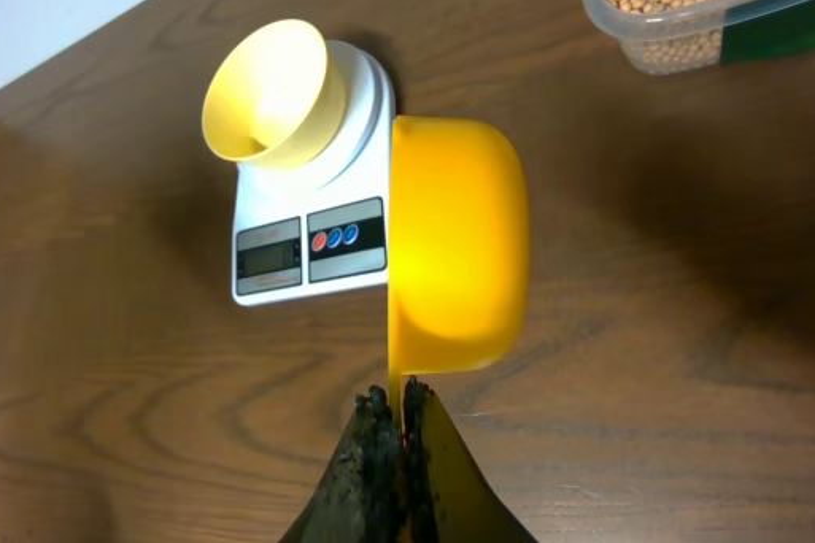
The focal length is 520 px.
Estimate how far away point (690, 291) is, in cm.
27.9
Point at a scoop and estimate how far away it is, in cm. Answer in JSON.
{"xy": [458, 188], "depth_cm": 9.8}
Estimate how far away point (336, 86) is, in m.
0.374
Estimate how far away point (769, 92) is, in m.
0.291
